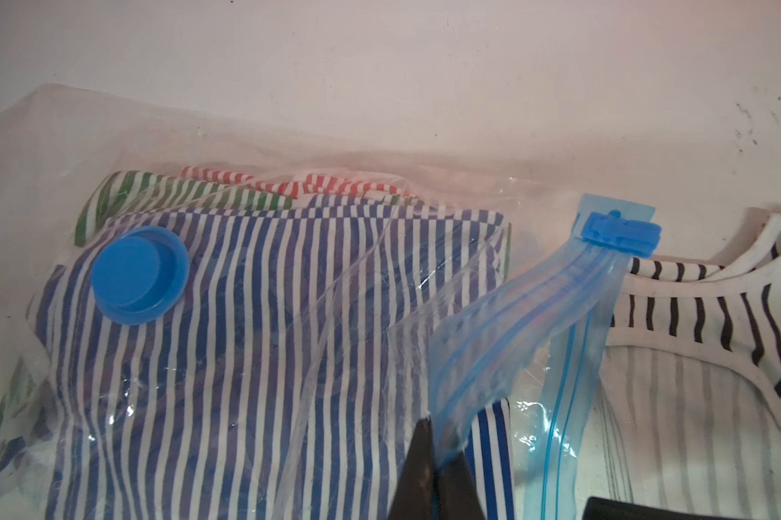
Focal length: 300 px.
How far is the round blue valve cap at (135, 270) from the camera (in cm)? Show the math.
Real span ≈ 4.5 cm
Opposite edges: (111, 243), (169, 309)
Span in pixels = √((169 - 111)² + (309 - 243)²) = 88 px
Distance from the camera = focal length × real span / span in pixels = 300 × 4.5 / 88 = 15.3 cm
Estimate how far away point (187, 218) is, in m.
0.197
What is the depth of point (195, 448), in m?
0.167
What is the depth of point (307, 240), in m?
0.195
